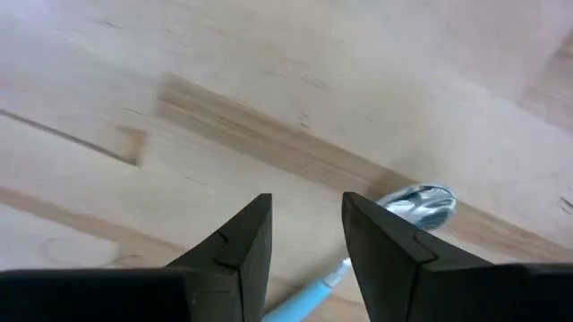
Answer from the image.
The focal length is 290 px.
Tell me how much farther the gripper must advance to line up with the teal handle.
approximately 2.1cm
Going by the picture from the wrist, should the gripper shift up or shift down to point at the teal handle?
down
how much do we shift the wrist sideways to center the fingers on the teal handle
left: 0.2cm
